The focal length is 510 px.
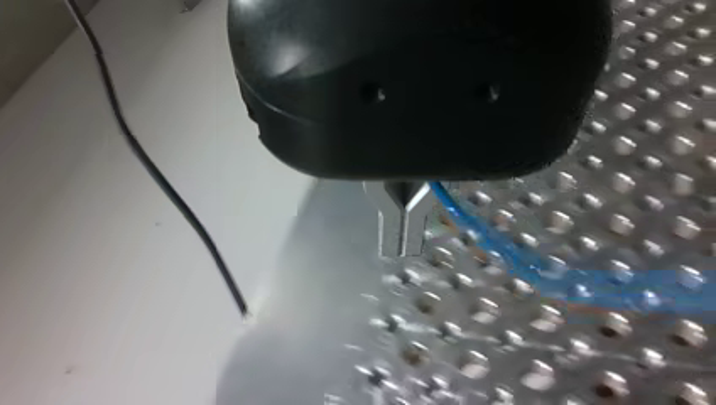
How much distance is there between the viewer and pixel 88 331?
1.11 meters

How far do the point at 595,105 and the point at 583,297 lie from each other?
95 millimetres

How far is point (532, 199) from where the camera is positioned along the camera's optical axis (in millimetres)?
202

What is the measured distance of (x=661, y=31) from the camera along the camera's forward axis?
23.8 cm

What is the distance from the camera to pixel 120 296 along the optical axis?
1146mm

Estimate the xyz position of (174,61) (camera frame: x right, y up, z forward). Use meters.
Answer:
(-0.663, 0.551, 1.808)

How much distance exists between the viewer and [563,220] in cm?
19.2

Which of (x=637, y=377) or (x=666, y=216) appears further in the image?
(x=666, y=216)

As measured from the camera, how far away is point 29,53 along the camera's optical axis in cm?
216.6

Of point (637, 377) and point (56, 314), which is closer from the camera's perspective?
point (637, 377)

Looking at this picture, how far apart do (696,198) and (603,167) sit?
0.03 metres

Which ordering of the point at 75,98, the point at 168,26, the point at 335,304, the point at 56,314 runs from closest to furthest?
the point at 335,304, the point at 56,314, the point at 75,98, the point at 168,26

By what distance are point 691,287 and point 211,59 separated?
1.78 metres

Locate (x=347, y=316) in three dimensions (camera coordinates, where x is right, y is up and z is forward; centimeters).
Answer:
(-0.6, -3.7, 19.4)

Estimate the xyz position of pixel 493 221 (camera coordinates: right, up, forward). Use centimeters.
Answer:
(5.1, -0.1, 20.1)

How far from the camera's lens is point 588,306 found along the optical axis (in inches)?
6.64

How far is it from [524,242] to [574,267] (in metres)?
0.02

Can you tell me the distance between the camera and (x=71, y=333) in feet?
3.67

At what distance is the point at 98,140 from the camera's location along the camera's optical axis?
161.4 centimetres

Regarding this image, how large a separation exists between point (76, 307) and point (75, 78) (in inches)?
46.56

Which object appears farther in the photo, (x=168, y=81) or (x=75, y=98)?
(x=75, y=98)

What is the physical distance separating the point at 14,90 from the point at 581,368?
254.3 centimetres

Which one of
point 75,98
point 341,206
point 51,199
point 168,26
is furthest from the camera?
point 168,26
